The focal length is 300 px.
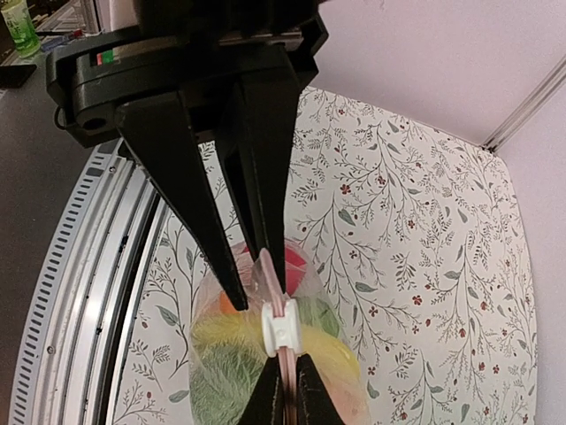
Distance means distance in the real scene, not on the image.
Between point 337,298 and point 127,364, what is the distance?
0.28 meters

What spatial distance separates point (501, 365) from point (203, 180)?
22.37 inches

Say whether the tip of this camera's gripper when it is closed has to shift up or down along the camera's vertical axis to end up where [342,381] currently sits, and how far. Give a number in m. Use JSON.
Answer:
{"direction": "down", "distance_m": 0.091}

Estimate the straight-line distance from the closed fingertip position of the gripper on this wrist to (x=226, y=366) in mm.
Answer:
151

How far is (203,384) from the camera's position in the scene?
0.21 meters

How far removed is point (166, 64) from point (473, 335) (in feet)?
1.75

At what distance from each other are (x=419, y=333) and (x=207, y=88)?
43.1 cm

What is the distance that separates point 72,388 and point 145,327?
13.4 cm

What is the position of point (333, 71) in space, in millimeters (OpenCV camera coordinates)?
(107, -298, 595)

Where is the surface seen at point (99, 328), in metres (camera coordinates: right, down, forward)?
(-0.232, 0.149, 0.310)

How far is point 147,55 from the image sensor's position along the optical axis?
0.08 metres

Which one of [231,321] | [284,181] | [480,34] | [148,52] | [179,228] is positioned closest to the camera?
[148,52]

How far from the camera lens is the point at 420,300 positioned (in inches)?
16.14

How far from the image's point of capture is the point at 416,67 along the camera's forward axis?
0.55 m

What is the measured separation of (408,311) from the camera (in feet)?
1.31

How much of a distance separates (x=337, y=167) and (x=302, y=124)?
10.5 cm

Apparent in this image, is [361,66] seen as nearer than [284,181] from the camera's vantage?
No

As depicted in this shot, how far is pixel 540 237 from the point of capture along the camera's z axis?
0.48 metres

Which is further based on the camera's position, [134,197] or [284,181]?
[134,197]

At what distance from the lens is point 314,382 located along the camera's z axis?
0.07 m

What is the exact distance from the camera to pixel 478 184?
56.0cm

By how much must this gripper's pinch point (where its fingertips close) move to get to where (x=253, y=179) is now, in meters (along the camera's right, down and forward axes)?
(-0.011, -0.062, 0.002)

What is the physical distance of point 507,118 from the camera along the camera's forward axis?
0.60m

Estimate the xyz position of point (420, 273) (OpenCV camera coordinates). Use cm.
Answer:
(21.3, 9.8, 43.2)

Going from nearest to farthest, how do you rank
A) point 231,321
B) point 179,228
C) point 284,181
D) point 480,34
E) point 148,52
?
point 148,52
point 284,181
point 231,321
point 179,228
point 480,34

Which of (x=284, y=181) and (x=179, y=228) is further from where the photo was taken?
(x=179, y=228)

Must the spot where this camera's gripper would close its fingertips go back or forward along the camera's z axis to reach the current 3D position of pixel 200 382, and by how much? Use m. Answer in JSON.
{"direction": "forward", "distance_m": 0.120}
